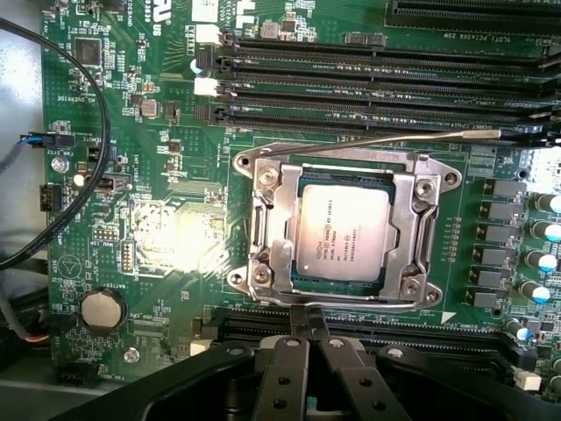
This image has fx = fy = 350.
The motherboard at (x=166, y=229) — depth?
16.6 centimetres
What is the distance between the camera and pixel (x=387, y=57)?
14.6 centimetres
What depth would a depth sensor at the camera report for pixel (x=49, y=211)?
16.7 centimetres
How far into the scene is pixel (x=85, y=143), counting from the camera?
16.1 centimetres
